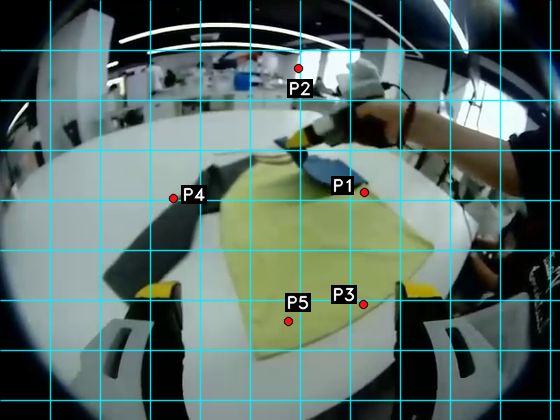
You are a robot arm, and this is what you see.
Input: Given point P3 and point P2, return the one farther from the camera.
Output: point P2
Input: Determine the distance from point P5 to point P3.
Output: 102 mm
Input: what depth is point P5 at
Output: 181 mm
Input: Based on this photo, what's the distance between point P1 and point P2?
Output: 6866 mm
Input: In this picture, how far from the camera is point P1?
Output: 415 mm
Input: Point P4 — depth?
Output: 315 mm
